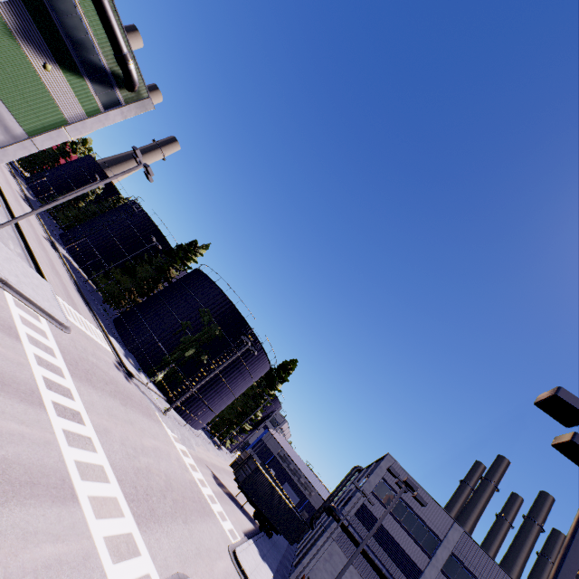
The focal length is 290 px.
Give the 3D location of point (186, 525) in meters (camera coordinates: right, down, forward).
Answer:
(-5.33, 12.24, 15.03)

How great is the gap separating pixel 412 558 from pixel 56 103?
1961 inches

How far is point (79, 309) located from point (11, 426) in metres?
19.6

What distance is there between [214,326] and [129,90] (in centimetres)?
2357

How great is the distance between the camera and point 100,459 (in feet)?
39.0

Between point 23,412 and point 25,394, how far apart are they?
103 centimetres

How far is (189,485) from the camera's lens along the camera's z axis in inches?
779

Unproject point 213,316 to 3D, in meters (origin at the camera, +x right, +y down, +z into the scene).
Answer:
(-9.16, 3.20, 34.69)

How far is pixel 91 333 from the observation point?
78.0 ft

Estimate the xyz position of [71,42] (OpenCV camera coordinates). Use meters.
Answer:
(-15.69, -17.84, 20.88)

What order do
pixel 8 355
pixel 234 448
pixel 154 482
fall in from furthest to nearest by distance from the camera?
pixel 234 448 → pixel 154 482 → pixel 8 355

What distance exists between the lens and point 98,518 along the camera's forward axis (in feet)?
30.5

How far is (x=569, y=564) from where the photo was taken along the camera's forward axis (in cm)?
433

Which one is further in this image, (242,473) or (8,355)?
(242,473)

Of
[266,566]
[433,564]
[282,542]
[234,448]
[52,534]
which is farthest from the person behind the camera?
[234,448]

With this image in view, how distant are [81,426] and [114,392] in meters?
7.24

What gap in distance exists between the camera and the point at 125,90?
24.5 meters

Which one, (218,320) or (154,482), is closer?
(154,482)

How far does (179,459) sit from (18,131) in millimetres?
27336

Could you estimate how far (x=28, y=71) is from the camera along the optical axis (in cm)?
2022

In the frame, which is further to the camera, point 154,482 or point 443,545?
point 443,545

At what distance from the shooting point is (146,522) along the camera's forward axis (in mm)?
11711

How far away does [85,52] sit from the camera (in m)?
21.7
